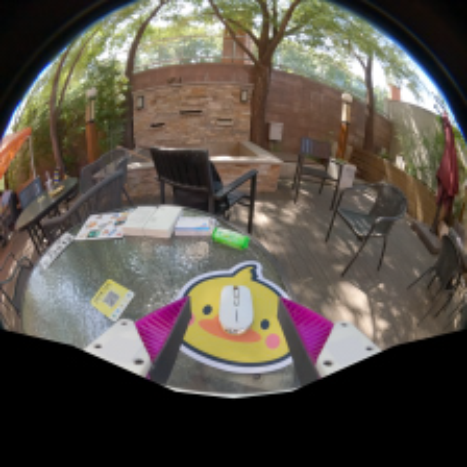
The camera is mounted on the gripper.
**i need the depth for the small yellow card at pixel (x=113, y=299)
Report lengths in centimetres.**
About 29.2 centimetres.

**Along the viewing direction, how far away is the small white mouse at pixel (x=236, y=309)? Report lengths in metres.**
Depth: 0.281 metres.

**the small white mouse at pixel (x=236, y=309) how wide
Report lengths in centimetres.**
Maybe 5.1 centimetres.

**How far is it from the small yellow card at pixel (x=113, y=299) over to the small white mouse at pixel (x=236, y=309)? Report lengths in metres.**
Approximately 0.249 metres.

